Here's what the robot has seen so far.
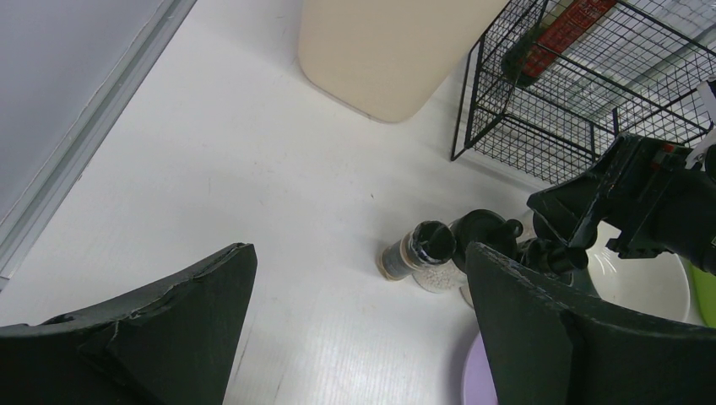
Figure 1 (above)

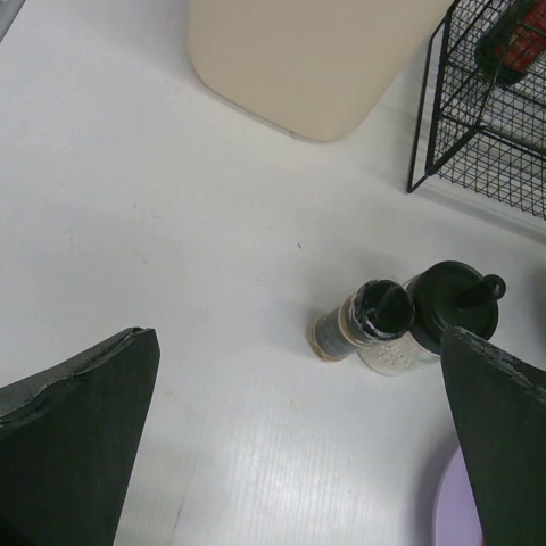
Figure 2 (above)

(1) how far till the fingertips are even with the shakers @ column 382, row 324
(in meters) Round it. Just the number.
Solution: 0.09
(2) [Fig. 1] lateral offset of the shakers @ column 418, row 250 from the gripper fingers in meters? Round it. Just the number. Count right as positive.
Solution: +0.05
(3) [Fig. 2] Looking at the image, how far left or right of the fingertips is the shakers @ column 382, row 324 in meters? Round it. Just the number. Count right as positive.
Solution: +0.05
